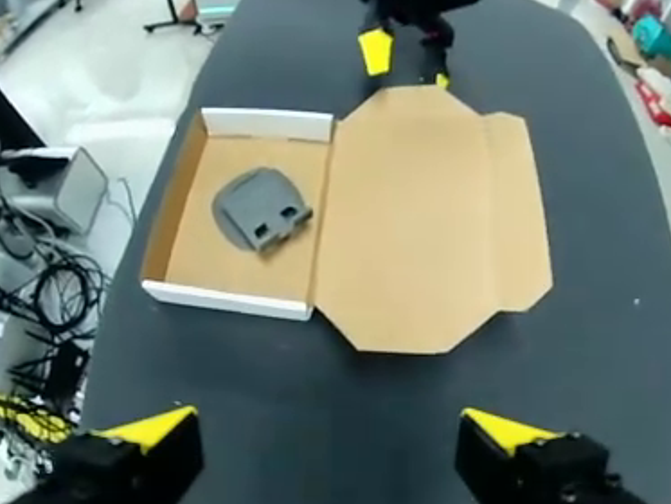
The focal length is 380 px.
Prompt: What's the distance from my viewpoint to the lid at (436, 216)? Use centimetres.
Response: 29.1

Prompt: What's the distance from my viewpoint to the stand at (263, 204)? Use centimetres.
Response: 34.2

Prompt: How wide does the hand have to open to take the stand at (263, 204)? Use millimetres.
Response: 82

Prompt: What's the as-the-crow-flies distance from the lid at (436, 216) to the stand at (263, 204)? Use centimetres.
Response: 15.5

